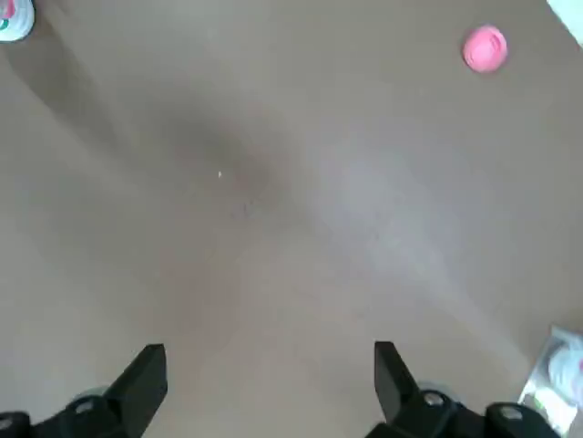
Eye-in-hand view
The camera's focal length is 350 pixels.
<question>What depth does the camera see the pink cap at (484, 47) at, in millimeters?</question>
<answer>~380 mm</answer>
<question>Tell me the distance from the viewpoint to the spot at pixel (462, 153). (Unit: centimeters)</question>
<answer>~40.4 cm</answer>
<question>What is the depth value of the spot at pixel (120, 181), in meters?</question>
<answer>~0.419 m</answer>
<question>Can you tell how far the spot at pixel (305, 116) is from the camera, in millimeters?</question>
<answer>~401 mm</answer>
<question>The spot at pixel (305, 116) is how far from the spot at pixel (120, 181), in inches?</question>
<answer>~9.1 in</answer>
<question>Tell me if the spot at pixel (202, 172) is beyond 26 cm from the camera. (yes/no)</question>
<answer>Yes</answer>
